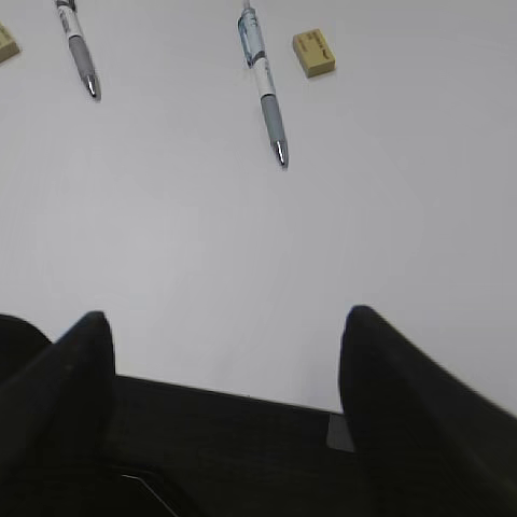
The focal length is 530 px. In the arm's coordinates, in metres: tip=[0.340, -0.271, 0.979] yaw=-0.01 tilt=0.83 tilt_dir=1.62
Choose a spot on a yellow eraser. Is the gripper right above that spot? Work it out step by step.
Yellow eraser: at (310, 45)
Going straight down, the gripper lands at: (254, 446)
Offset right in the image ~ 0.053 m
Offset up in the image ~ 0.254 m
Image right, in the arm's axes = (cos(yaw), sin(yaw)) = (cos(-0.01), sin(-0.01)) = (1.000, -0.010)
Image up, in the arm's axes = (-sin(yaw), cos(yaw)) = (0.010, 1.000)
Move = offset right * image right + offset up * image up = 0.053 * (1.000, -0.010) + 0.254 * (0.010, 1.000) = (0.056, 0.253) m
New position = tip + move = (0.340, -0.271) + (0.056, 0.253) = (0.396, -0.018) m
Length of the move = sqrt(0.056**2 + 0.253**2) = 0.259 m
Lined up (within 0.02 m)? 0.259 >= 0.02, so no
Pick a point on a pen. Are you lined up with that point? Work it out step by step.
Pen: at (248, 24)
Going straight down, the gripper lands at: (254, 446)
Offset right in the image ~ 0.009 m
Offset up in the image ~ 0.279 m
Image right, in the arm's axes = (cos(yaw), sin(yaw)) = (cos(-0.01), sin(-0.01)) = (1.000, -0.010)
Image up, in the arm's axes = (-sin(yaw), cos(yaw)) = (0.010, 1.000)
Move = offset right * image right + offset up * image up = 0.009 * (1.000, -0.010) + 0.279 * (0.010, 1.000) = (0.012, 0.279) m
New position = tip + move = (0.340, -0.271) + (0.012, 0.279) = (0.352, 0.008) m
Length of the move = sqrt(0.012**2 + 0.279**2) = 0.279 m
Lined up (within 0.02 m)? 0.279 >= 0.02, so no
